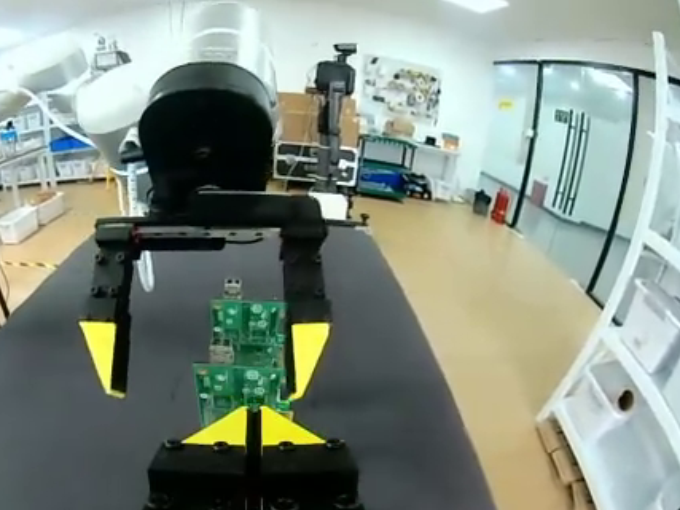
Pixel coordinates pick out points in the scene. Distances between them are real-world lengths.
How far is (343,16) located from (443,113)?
1.85m

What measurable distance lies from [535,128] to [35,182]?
714.7 cm

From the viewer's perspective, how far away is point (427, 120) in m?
4.30

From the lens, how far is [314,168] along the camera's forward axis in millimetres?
3679

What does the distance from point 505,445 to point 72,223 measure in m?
3.71

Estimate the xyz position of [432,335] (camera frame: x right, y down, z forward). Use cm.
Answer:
(51.4, 42.0, 175.6)

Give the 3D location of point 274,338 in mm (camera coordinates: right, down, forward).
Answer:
(-55, 72, 281)

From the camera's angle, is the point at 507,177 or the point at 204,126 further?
the point at 507,177

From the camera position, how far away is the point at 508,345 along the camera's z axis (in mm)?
1774

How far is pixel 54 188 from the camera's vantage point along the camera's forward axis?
3465mm

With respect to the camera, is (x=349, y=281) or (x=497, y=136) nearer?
(x=349, y=281)

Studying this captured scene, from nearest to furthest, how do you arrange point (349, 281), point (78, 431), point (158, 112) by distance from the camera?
point (158, 112)
point (78, 431)
point (349, 281)

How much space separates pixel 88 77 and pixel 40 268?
2182 millimetres

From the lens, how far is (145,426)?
272mm

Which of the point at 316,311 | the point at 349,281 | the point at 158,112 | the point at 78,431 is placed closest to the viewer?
the point at 158,112

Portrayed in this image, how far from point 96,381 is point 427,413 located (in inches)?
15.82

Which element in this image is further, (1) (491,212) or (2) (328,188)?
(1) (491,212)

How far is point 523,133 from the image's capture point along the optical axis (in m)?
3.85

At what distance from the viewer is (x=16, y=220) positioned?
201.2 centimetres

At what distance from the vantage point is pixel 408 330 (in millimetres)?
507

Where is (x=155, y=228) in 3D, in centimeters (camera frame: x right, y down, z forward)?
(-10.5, -1.7, 17.3)

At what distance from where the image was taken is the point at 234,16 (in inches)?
9.83

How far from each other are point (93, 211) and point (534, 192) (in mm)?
5176
